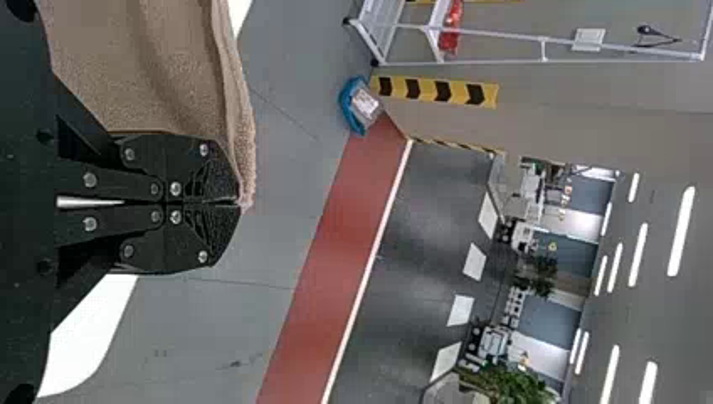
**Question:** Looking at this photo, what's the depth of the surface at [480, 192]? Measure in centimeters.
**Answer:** 599.1 centimeters

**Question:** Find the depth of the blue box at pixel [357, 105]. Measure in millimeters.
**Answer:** 2115 millimeters

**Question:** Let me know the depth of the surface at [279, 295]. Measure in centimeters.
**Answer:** 201.5 centimeters

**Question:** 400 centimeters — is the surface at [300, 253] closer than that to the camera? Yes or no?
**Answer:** yes

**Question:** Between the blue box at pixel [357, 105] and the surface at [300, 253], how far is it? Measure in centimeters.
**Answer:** 91.4 centimeters

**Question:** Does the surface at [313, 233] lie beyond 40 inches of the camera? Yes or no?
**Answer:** yes

